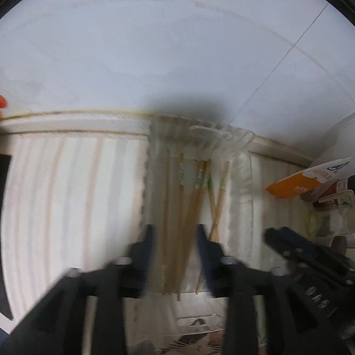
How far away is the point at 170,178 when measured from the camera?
0.933ft

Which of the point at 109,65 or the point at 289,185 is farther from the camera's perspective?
the point at 289,185

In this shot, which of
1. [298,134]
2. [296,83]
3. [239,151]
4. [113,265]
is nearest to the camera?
[113,265]

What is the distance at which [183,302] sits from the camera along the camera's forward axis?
0.234 metres

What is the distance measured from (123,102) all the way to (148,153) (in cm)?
10.0

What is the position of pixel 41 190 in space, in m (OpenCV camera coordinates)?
(-0.252, 0.021, 0.235)

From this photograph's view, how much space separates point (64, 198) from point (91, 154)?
0.303 ft

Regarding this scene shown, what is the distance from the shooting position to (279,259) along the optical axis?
28.8 centimetres

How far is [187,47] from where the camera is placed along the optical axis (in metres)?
0.129

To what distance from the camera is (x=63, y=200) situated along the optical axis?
241mm

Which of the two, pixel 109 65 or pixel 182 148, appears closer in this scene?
pixel 109 65

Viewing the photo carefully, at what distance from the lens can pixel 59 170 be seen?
251 millimetres

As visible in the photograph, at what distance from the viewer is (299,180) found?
0.242 metres

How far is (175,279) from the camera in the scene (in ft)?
0.799

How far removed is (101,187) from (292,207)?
0.407 metres

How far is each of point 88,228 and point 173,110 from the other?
9.04 inches

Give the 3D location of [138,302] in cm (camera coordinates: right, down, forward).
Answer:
(-6.5, 21.3, 22.1)
